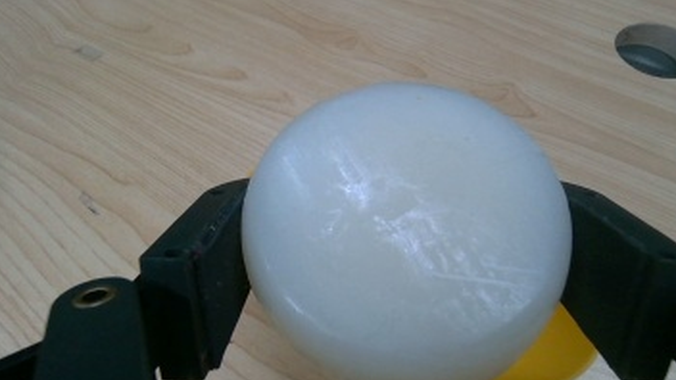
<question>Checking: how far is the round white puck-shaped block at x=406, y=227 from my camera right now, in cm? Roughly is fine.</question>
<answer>Roughly 7 centimeters from the viewpoint.</answer>
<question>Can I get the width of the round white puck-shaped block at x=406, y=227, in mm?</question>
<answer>About 59 millimeters across.</answer>
